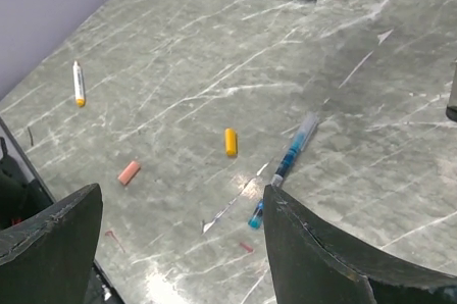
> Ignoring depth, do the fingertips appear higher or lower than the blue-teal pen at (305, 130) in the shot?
Lower
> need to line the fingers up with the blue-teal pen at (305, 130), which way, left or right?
Right
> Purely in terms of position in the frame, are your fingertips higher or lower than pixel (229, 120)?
Lower
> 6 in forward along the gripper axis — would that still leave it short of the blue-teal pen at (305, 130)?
Yes
